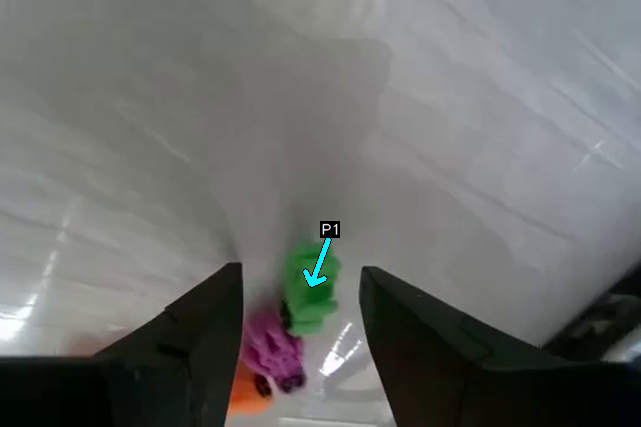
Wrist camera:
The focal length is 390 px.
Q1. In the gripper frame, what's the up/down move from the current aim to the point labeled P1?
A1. Nudge it 0.1 centimeters down.

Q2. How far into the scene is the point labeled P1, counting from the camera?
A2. Somewhere near 10.9 centimeters.

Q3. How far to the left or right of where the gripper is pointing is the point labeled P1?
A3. Just about 0.2 centimeters right.

